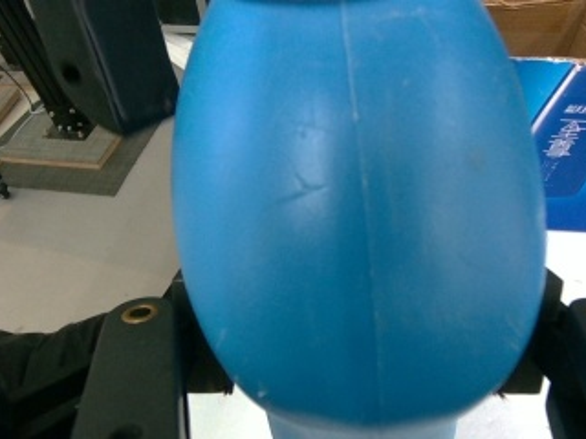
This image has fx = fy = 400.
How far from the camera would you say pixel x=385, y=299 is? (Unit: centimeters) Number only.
5.5
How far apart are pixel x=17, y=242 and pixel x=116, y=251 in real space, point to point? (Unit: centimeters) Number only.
32.1
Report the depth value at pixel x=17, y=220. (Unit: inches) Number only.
50.8
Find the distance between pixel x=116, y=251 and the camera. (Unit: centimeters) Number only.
118.6
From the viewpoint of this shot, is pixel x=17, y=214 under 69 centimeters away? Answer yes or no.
No.
